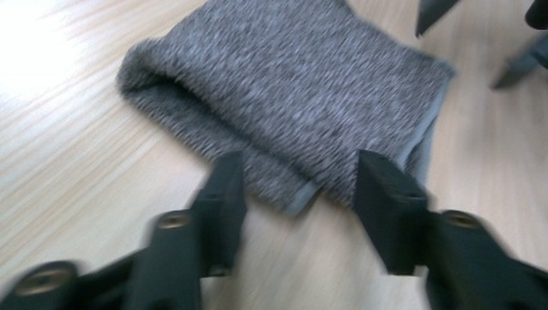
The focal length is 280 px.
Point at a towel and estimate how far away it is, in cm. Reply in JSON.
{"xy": [273, 80], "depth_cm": 14.0}
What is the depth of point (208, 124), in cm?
12.9
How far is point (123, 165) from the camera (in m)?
0.12
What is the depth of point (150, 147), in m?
0.13
